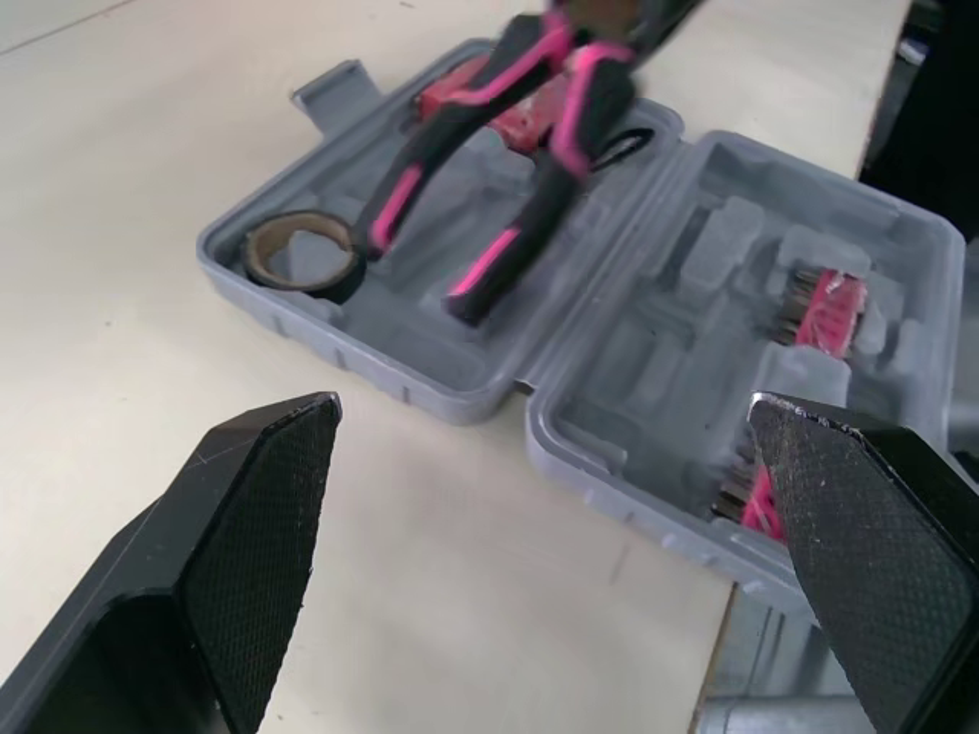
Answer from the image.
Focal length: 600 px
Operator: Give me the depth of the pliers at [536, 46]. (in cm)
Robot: 19.0cm or so.
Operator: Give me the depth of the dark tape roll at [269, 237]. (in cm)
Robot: 22.0cm or so.
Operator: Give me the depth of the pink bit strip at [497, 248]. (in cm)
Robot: 18.0cm or so.
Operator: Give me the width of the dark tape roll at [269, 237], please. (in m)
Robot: I'd say 0.044m.
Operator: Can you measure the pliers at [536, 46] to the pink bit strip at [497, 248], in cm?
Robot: roughly 6.8cm
